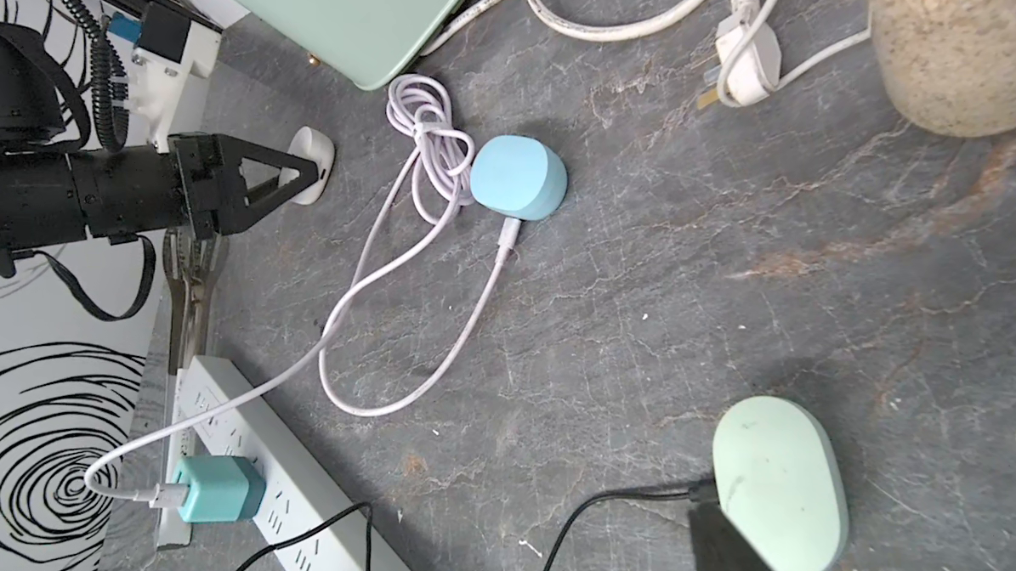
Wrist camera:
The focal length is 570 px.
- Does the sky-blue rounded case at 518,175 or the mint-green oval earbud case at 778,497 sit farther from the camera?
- The sky-blue rounded case.
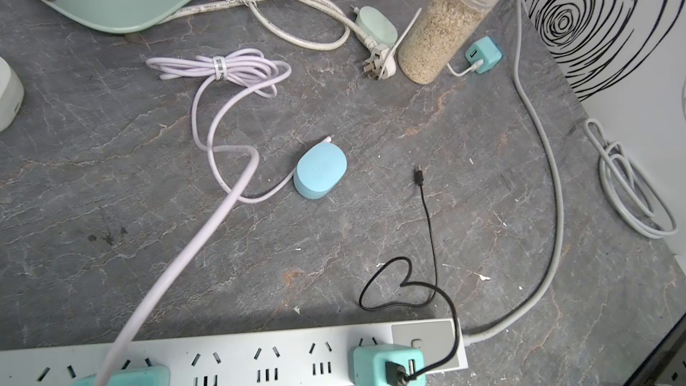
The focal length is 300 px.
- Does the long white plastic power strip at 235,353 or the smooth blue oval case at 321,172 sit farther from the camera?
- The smooth blue oval case.
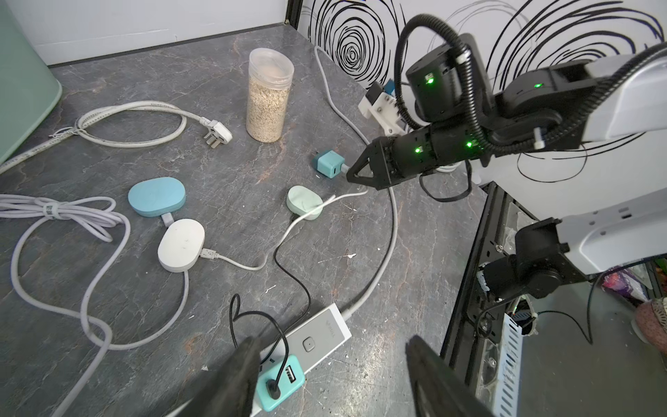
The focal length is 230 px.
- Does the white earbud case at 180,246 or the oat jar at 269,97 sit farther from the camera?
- The oat jar.
